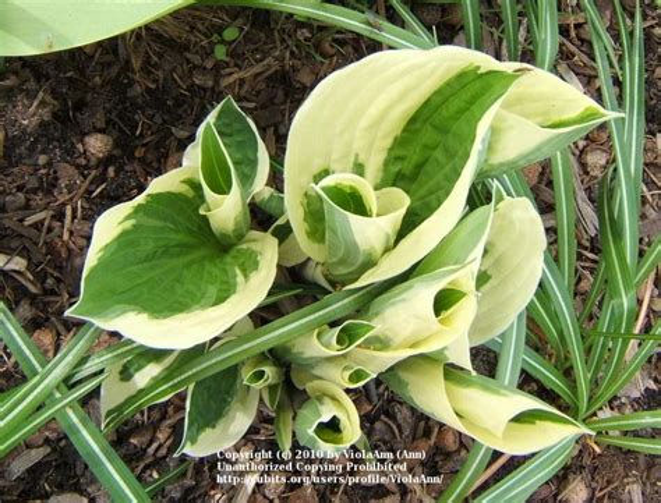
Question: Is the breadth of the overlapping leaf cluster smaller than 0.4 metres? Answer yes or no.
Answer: Yes.

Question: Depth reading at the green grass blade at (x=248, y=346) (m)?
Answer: ~0.580 metres.

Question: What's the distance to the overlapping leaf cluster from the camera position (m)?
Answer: ~0.578 metres.

